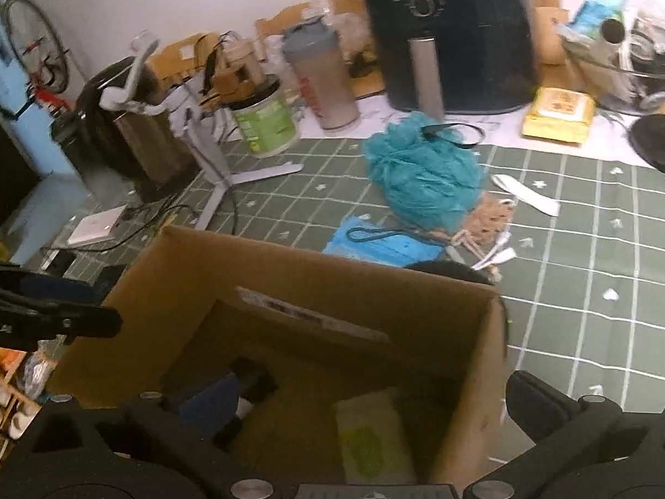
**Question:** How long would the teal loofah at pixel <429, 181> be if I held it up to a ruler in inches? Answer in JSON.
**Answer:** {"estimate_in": 4.9}

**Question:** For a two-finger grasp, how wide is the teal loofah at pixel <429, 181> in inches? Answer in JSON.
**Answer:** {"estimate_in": 3.5}

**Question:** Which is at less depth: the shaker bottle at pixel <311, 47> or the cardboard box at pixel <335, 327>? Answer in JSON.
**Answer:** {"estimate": "cardboard box"}

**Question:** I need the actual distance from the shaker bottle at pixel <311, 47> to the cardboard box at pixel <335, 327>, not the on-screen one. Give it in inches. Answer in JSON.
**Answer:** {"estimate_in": 17.7}

